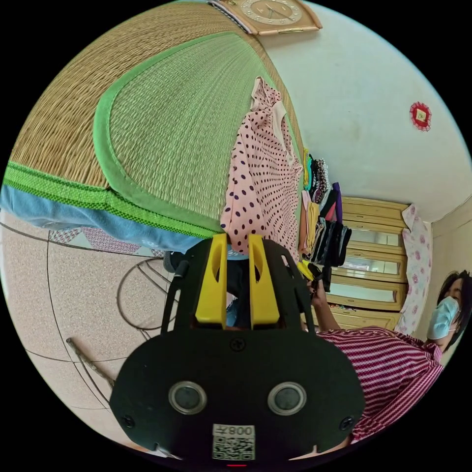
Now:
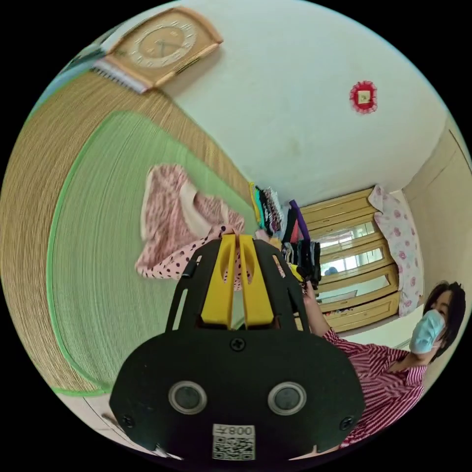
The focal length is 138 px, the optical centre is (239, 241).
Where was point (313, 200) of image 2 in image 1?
[353, 193]
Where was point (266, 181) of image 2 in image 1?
[320, 152]
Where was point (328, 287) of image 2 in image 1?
[341, 280]
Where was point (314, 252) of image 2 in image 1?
[345, 236]
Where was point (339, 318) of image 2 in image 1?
[340, 315]
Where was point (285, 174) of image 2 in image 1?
[339, 154]
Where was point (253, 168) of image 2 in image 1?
[313, 136]
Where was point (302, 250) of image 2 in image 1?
[334, 230]
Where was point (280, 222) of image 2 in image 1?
[325, 192]
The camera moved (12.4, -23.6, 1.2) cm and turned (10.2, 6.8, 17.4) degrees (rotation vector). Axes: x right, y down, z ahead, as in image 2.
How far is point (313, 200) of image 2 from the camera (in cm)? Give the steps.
Match in image 1: (353, 193)
Lens distortion: too large to triangulate
Estimated depth ≈ 180.6 cm
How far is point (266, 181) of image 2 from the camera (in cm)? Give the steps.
Match in image 1: (320, 152)
Lens distortion: too large to triangulate
Estimated depth ≈ 126.1 cm
